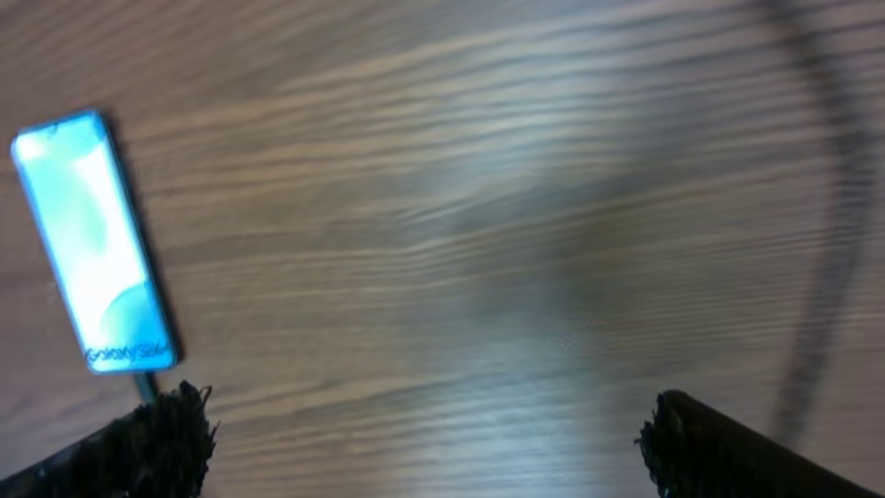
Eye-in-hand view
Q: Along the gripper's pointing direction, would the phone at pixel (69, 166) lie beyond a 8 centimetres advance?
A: yes
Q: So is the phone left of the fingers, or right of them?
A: left
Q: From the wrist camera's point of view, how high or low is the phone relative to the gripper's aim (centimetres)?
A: up by 0.5 centimetres
